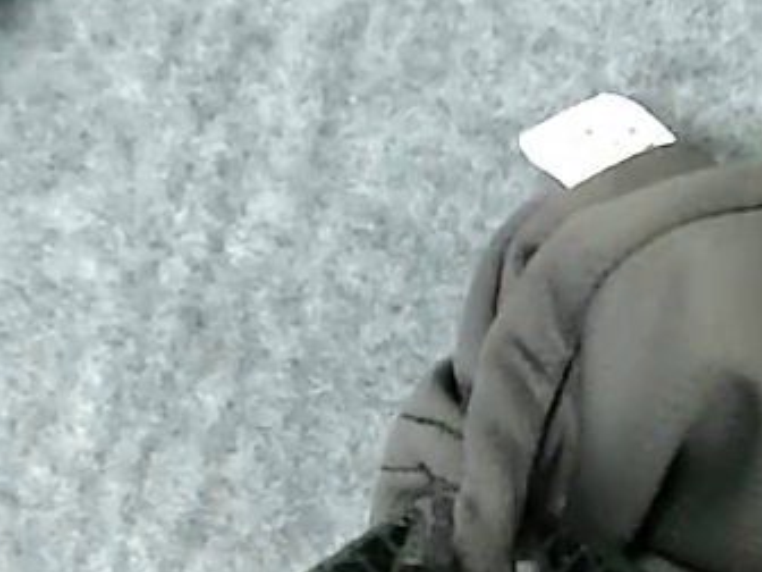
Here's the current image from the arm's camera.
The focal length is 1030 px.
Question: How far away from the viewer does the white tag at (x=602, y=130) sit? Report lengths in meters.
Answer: About 0.137 m.

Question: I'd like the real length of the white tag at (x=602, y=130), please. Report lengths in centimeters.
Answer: Estimated 1.7 cm.

